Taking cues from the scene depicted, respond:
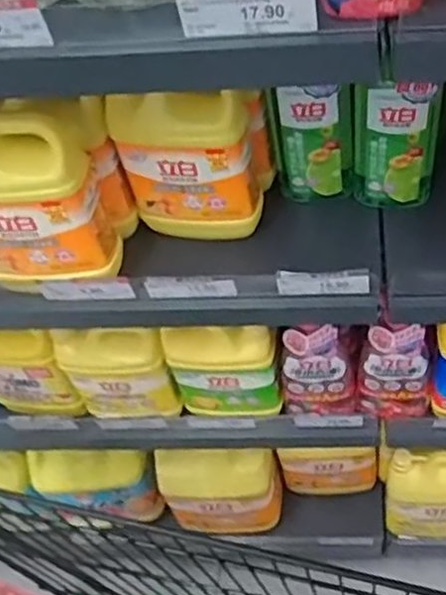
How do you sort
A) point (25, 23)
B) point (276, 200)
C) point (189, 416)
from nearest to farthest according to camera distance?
point (25, 23) → point (276, 200) → point (189, 416)

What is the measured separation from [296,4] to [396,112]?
26.1cm

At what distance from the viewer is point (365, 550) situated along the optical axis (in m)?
1.241

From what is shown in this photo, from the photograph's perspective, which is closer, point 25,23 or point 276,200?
point 25,23

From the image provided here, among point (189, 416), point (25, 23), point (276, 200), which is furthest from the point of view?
point (189, 416)

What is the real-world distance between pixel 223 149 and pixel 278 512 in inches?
30.63

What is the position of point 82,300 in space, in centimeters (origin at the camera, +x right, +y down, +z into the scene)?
(-15.5, 0.1, 78.9)

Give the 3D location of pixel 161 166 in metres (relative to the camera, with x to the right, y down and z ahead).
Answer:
(-0.063, -0.146, 0.728)

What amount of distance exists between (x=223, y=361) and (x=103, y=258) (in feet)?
0.775

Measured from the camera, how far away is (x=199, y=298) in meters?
0.757

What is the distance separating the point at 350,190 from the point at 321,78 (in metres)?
0.323

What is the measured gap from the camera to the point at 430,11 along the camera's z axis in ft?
1.505

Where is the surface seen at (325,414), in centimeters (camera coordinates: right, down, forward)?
(15.6, 16.8, 96.6)

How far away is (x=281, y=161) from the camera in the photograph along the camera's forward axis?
80.3cm

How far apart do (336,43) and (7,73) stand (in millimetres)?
272

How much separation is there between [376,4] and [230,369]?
1.822 feet

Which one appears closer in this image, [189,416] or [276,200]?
[276,200]

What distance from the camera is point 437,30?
457mm

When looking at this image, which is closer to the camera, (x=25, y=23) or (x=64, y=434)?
(x=25, y=23)

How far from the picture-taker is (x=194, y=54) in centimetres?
49.7

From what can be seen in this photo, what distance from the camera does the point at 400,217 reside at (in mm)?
788

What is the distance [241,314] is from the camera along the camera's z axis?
0.767 metres

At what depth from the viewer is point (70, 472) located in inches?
47.57
